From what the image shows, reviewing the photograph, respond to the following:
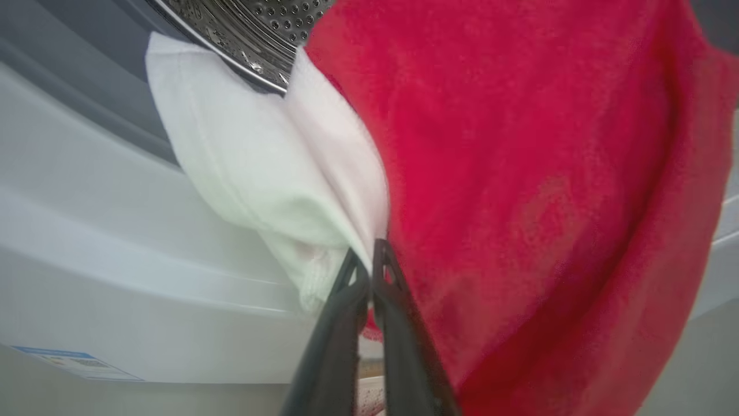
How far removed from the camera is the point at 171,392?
311mm
